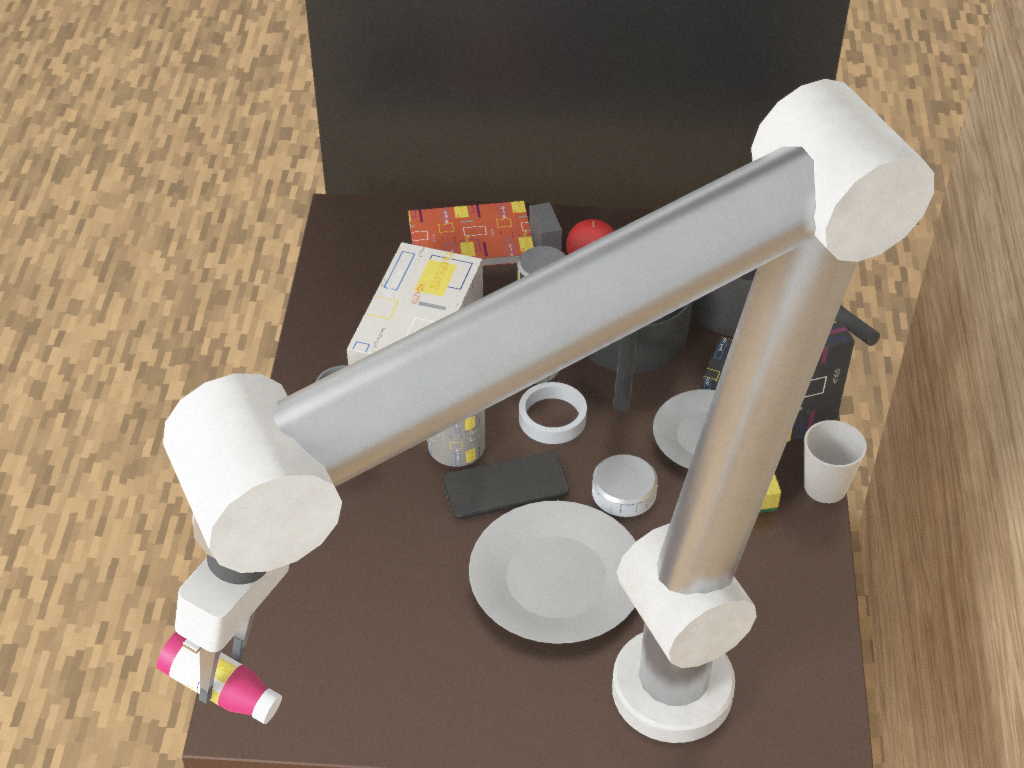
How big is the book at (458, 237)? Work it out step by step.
Real size ≈ 18.2 cm
Opposite edges: (412, 241), (530, 231)
Size in pixels = √((530 - 412)² + (241 - 231)²) = 118 px
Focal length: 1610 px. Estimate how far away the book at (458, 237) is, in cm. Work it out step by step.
Depth = focal length × real size / size in pixels = 1610 × 18.2 / 118 = 248.3 cm
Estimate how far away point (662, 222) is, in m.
1.340
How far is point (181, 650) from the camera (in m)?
1.494
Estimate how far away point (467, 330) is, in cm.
130.1
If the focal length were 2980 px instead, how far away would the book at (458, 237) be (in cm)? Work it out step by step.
Depth = focal length × real size / size in pixels = 2980 × 18.2 / 118 = 459.6 cm
